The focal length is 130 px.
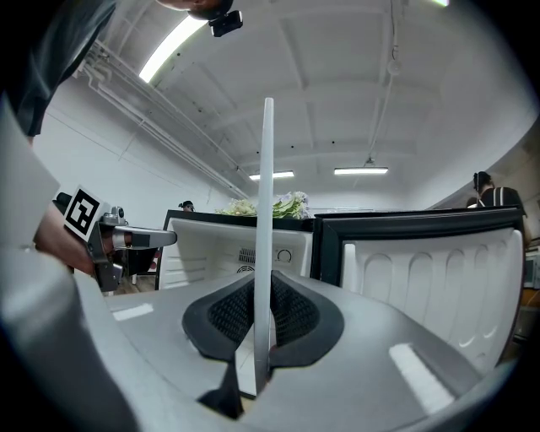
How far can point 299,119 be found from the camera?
8.405 feet

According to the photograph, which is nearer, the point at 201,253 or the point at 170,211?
the point at 170,211

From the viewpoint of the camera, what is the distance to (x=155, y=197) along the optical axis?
90.33 inches

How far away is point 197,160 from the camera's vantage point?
283.2cm

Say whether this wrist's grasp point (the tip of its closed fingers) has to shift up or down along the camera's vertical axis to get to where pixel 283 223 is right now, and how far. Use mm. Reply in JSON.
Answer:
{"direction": "up", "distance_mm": 33}

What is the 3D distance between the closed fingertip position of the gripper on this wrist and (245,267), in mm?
379

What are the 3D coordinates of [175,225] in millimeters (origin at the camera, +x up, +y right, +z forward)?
(-38, -279, 325)

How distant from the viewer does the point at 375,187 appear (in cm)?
359.6

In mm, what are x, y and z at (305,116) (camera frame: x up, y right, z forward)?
(2201, 827, 2462)

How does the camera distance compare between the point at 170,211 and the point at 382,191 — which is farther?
the point at 382,191

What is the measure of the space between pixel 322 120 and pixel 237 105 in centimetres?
198.7

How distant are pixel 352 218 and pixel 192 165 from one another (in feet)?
13.027

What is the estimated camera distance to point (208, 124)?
282.6 centimetres

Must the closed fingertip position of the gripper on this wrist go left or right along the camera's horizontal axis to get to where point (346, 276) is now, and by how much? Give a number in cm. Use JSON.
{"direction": "right", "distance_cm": 10.4}

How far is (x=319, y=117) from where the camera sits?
2412 mm

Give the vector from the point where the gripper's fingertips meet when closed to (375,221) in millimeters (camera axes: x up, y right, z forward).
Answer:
(42, 141, 29)

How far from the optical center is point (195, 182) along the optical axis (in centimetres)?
327.4

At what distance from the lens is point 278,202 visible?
1.227ft

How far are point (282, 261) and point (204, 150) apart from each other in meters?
3.805

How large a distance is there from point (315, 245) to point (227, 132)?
3.941 meters

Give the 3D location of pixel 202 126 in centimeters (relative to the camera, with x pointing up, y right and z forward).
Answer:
(238.2, -185.6, 286.4)

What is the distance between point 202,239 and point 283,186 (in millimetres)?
4467

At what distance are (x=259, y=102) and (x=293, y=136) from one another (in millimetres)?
1241

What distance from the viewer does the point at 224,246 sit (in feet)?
1.585

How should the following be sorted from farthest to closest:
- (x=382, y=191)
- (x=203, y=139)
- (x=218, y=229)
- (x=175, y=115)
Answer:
(x=382, y=191), (x=203, y=139), (x=175, y=115), (x=218, y=229)

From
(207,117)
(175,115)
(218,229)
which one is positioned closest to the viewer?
(218,229)

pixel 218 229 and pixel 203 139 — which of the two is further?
pixel 203 139
